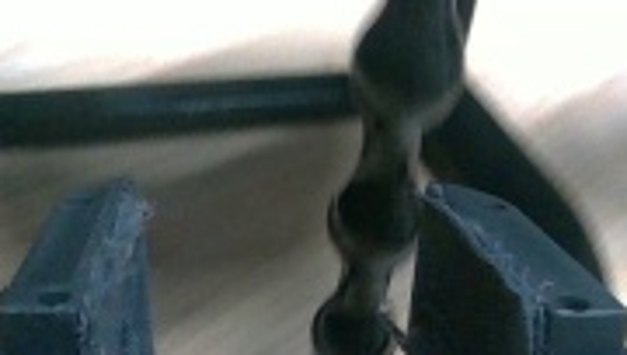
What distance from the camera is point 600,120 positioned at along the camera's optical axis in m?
0.382

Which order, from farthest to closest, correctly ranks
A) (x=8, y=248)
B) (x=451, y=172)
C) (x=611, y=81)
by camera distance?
(x=611, y=81) > (x=451, y=172) > (x=8, y=248)

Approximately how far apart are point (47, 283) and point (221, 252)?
0.205m

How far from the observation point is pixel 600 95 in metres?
0.402

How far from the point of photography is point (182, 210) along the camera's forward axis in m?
0.295

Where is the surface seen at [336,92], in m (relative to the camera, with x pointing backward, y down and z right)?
(-0.368, -0.040, 0.009)

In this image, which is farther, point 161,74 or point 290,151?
point 161,74

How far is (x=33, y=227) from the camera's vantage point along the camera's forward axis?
27.7 cm

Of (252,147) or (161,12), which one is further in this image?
(161,12)

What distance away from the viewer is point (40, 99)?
0.335m

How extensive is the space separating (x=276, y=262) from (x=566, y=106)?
18.8 centimetres

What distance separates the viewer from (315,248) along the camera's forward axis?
0.285 m

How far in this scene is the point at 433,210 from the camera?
0.101 metres

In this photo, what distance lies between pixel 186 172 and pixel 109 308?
0.241 m

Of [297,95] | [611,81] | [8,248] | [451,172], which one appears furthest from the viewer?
[611,81]

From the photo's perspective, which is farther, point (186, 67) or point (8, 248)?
point (186, 67)

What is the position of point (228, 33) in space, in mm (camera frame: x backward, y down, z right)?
(-428, -81, -49)

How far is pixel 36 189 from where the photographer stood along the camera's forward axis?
0.296 metres

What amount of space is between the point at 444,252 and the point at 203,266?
7.18 inches

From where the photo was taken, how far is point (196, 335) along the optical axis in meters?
0.243

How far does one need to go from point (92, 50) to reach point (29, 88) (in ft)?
0.166

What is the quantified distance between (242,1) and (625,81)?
0.216 metres

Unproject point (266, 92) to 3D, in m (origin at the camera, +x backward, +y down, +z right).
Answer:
(-0.357, -0.039, -0.023)
